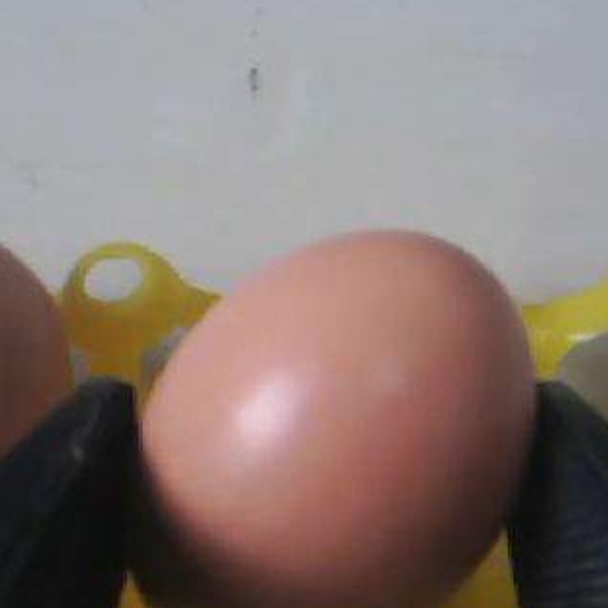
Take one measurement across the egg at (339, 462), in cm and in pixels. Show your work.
Physical size ≈ 4.0 cm
Edges: (200, 323), (461, 584)
Apparent size = sqrt((461 - 200)^2 + (584 - 323)^2) = 369 px
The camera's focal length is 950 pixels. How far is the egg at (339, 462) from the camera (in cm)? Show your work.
Distance from the camera = focal length * physical size / apparent size = 950 * 4.0 / 369 = 10.3 cm
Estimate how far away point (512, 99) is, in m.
0.23
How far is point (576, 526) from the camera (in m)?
0.09
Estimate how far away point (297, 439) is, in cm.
9.4
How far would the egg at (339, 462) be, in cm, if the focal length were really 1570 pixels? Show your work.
Distance from the camera = focal length * physical size / apparent size = 1570 * 4.0 / 369 = 17.0 cm
